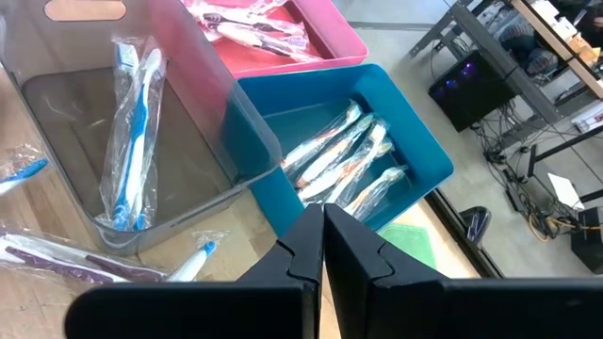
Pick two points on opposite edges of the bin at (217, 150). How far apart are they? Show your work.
Real span ≈ 15.0 cm
Edges: (45, 139), (213, 50)
Span in the image = √((213 − 45)² + (139 − 50)²) = 190 px
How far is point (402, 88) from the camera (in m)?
2.458
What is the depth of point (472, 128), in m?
2.682
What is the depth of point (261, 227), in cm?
29.3
